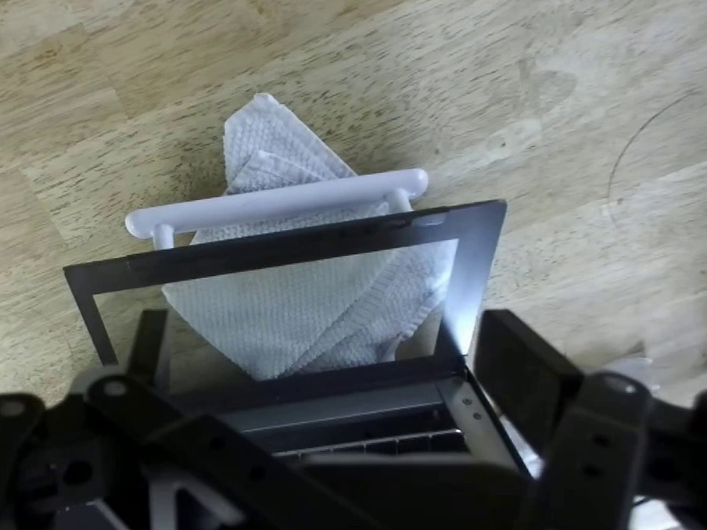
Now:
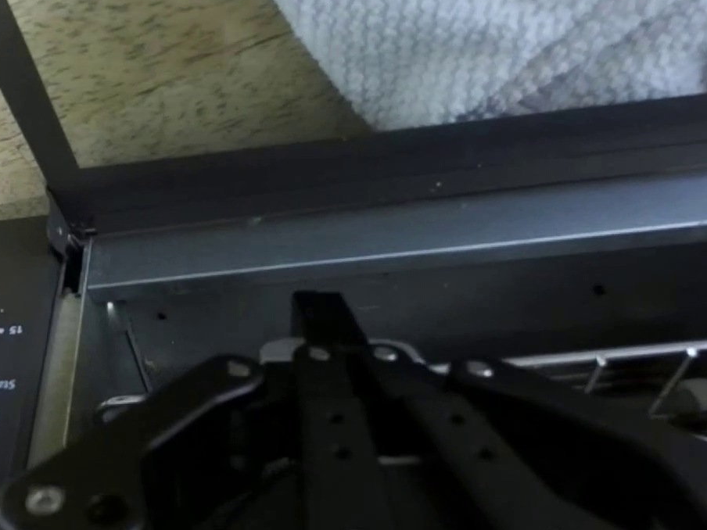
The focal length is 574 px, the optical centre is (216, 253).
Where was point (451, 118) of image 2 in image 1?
[275, 376]
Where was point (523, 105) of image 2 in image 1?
[302, 370]
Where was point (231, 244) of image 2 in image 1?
hidden
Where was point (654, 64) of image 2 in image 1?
[350, 353]
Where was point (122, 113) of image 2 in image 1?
hidden
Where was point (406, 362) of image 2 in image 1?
on the gripper
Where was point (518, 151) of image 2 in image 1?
[305, 386]
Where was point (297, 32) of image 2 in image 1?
[214, 348]
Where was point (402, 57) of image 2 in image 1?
[253, 356]
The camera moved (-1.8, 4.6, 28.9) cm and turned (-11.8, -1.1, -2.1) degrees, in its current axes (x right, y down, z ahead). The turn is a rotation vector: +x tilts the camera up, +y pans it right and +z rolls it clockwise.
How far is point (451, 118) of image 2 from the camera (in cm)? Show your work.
In image 1: (275, 376)
Lens distortion: small
Corrected for the turn = (275, 376) rotated by (11.8, 1.1, 2.1) degrees = (282, 258)
Shift in x = 282 − 451 = -169 px
Pixels from centre = 282 − 216 = 66 px
Depth = (focal length × move right − pixels from centre × move ahead) ÷ shift = (574 × (-1.8) − 66 × 28.9) ÷ (-169) = (-1033.2 − 1907.4) ÷ (-169) = -2940.6 ÷ (-169) = 17.4 cm
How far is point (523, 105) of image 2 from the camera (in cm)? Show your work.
In image 1: (302, 370)
Lens distortion: small
Corrected for the turn = (302, 370) rotated by (11.8, 1.1, 2.1) degrees = (309, 254)
Shift in x = 309 − 523 = -214 px
Pixels from centre = 309 − 216 = 93 px
Depth = (focal length × move right − pixels from centre × move ahead) ÷ shift = (574 × (-1.8) − 93 × 28.9) ÷ (-214) = (-1033.2 − 2687.7) ÷ (-214) = -3720.9 ÷ (-214) = 17.4 cm
